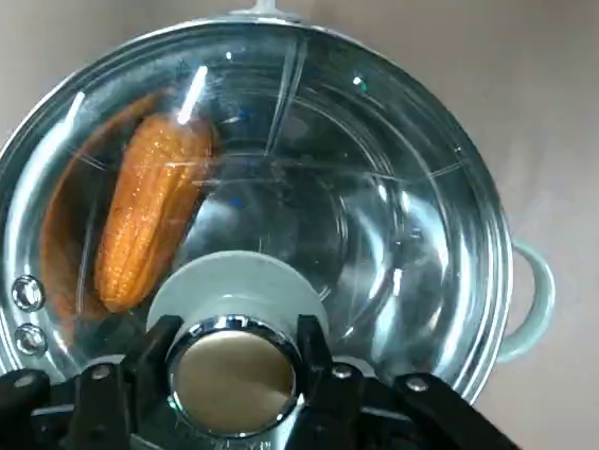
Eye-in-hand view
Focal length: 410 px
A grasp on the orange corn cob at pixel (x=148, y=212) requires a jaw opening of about 1.8 in.
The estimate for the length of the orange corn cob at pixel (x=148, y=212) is 4.3 in.
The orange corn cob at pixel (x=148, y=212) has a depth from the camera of 9.0 in.
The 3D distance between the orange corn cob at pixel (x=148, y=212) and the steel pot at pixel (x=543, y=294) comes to 8.5 in.
